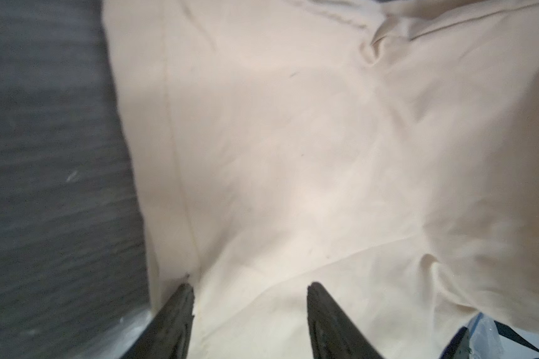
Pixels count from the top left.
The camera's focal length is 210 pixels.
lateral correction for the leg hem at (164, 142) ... left
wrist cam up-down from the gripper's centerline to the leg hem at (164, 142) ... up by 2 in
